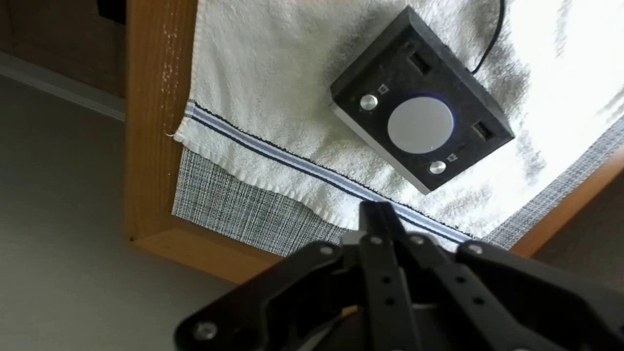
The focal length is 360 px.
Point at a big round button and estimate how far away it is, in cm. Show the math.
Location: (421, 124)
Edges: (387, 125), (454, 125)
Apparent size = 454 - 387 = 67 px
Actual size: about 4.0 cm
Distance from the camera = focal length * actual size / apparent size = 360 * 4.0 / 67 = 21.5 cm
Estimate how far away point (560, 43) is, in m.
0.238
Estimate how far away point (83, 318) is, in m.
0.577
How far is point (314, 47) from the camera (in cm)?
26.7
